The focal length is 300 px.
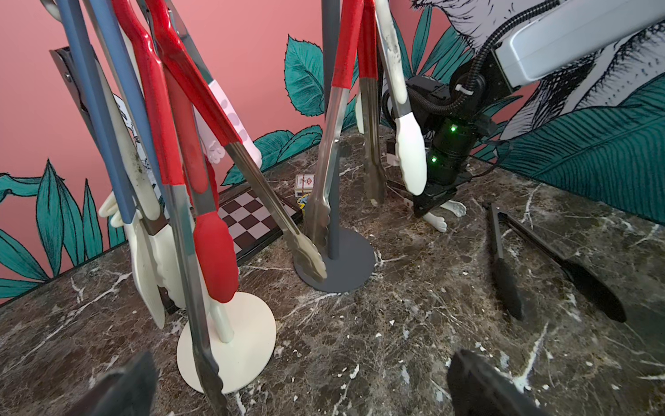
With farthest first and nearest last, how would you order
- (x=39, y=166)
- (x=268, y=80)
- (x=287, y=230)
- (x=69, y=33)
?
1. (x=268, y=80)
2. (x=39, y=166)
3. (x=287, y=230)
4. (x=69, y=33)

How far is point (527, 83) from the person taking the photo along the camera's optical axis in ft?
1.197

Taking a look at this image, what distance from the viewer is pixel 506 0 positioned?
643mm

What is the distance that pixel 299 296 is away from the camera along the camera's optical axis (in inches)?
18.75

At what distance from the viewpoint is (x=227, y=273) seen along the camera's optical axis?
0.868 feet

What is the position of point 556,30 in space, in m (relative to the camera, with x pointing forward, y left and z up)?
(0.329, -0.227, 0.171)

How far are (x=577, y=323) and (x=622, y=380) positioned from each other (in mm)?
67

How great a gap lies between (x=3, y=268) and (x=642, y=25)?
0.901 meters

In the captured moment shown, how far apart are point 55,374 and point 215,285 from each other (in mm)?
333

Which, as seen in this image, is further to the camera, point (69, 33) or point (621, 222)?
point (621, 222)

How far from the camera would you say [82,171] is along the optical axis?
49.4 centimetres

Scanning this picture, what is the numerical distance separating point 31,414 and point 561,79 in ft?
3.308

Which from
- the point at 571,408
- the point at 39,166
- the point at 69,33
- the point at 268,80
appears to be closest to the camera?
the point at 69,33

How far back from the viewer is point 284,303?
46.7 cm

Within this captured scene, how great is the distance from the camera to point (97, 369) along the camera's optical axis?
0.386 meters

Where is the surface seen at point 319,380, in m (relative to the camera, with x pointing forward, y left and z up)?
(0.387, 0.019, -0.202)

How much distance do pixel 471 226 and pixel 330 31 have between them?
43.0 cm

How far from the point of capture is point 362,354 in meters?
0.413

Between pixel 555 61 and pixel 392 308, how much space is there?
0.343m

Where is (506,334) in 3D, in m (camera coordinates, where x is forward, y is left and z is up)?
(0.436, -0.227, -0.157)

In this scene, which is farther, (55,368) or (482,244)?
(482,244)

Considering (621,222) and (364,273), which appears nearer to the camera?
(364,273)

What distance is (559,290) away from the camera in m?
0.488
